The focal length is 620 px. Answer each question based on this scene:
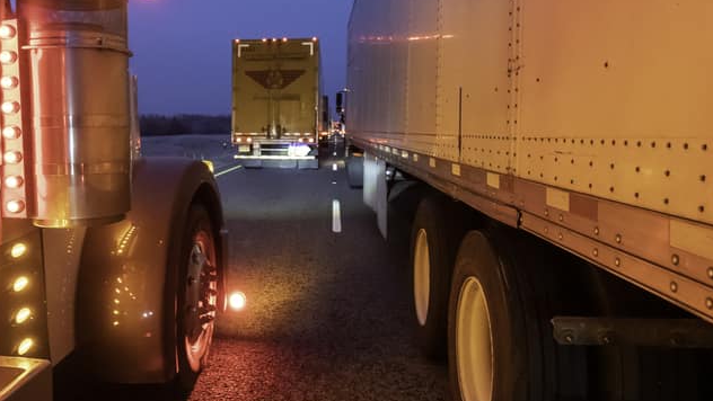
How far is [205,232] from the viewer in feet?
12.7

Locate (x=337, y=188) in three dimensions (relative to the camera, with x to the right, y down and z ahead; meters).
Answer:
(-0.56, -0.32, 16.16)

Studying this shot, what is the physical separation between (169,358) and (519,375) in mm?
1597

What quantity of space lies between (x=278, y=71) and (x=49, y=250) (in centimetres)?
1767

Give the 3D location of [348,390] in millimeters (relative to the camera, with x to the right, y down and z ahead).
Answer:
(-76, 1134, 3794)

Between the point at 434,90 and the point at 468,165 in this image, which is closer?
the point at 468,165

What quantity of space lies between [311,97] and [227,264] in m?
15.7

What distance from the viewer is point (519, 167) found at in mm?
2251

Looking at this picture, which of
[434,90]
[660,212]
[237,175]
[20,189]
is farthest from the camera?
[237,175]

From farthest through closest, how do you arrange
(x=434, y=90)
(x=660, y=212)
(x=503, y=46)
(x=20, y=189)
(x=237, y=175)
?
(x=237, y=175) → (x=434, y=90) → (x=503, y=46) → (x=20, y=189) → (x=660, y=212)

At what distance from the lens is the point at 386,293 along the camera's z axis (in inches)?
237

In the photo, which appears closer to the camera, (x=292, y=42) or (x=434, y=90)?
(x=434, y=90)

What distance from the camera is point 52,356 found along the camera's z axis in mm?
2417

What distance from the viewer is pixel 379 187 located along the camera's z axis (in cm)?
775

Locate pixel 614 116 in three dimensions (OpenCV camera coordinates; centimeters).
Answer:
(59, -20, 161)

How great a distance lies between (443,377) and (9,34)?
3250 mm

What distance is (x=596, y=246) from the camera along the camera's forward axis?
1747 millimetres

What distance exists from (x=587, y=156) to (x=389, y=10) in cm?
449

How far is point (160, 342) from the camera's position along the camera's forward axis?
2.93 metres

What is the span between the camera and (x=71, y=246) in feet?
8.65

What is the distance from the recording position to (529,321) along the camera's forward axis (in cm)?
257

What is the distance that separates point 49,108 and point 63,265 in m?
0.90
